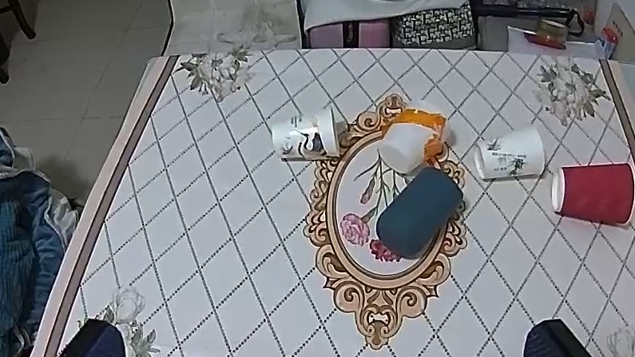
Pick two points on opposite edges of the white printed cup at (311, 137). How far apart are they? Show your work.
Physical size ≈ 9.4 cm
Opposite edges: (274, 146), (338, 131)
Size in the image = √((338 − 274)² + (146 − 131)²) = 66 px
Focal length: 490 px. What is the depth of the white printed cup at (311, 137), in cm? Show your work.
Depth = focal length × physical size ÷ size in the image = 490 × 9.4 ÷ 66 = 69.8 cm
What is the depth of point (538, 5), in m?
1.382
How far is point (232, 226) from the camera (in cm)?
66.8
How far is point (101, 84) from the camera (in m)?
2.016
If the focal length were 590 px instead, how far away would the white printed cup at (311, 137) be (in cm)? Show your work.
Depth = focal length × physical size ÷ size in the image = 590 × 9.4 ÷ 66 = 84.0 cm
